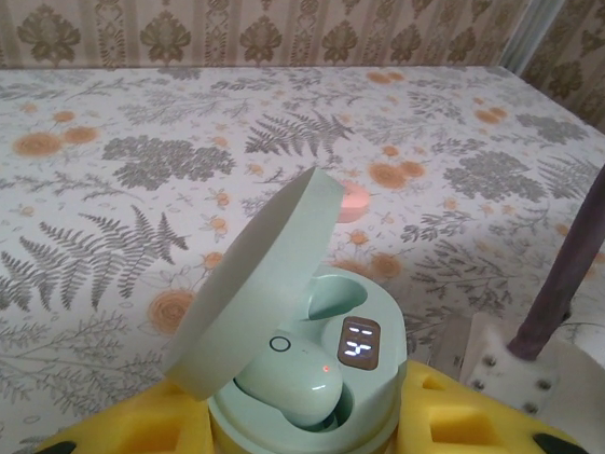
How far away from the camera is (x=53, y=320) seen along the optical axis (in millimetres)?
281

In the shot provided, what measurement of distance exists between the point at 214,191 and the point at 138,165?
0.08 meters

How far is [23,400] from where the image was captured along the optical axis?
0.794 feet

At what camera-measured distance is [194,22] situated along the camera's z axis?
0.58 meters

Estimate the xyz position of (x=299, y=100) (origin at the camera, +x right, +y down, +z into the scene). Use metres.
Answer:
(-0.005, -0.172, 0.578)

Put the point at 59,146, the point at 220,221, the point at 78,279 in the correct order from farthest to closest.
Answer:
the point at 59,146
the point at 220,221
the point at 78,279

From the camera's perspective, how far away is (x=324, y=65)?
722mm

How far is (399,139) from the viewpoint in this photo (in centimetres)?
55.9

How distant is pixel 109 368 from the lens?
0.27m

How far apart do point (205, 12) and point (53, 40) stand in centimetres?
19.8

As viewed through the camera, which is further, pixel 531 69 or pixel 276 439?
pixel 531 69

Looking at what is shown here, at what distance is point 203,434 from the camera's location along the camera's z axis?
0.06 metres

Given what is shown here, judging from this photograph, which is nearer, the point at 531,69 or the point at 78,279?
the point at 78,279

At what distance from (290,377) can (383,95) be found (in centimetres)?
62.7

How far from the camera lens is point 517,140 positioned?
62.9 cm

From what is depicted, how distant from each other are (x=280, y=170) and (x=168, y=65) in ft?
0.93

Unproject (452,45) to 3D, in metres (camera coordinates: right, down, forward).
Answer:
(0.289, -0.349, 0.818)
